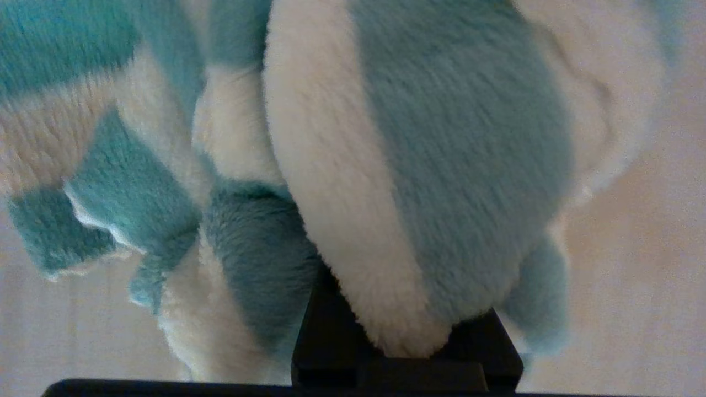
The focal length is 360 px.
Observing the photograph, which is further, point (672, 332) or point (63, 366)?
point (672, 332)

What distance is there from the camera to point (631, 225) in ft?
0.57

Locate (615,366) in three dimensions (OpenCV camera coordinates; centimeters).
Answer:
(13.3, 8.4, 18.1)

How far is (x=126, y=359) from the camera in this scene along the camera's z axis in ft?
0.44

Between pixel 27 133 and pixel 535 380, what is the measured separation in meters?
0.23

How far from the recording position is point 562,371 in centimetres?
17.5

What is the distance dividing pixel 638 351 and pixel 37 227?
270 millimetres

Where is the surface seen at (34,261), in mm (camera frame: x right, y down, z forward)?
(-111, 21, 124)

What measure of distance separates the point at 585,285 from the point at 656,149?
0.244 ft

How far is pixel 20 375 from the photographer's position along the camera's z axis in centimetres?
12.7

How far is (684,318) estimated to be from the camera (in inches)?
7.39

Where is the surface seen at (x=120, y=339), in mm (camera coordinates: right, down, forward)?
(-87, 51, 132)

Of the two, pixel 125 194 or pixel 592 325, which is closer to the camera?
pixel 125 194

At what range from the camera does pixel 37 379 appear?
129 mm

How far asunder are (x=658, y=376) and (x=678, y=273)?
0.182 feet

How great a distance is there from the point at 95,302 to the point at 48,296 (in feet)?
0.05

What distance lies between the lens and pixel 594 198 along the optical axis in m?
0.17

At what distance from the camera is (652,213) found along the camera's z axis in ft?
0.58

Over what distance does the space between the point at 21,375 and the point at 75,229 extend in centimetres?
5.8

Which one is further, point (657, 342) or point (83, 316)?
point (657, 342)

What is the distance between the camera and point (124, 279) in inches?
5.09
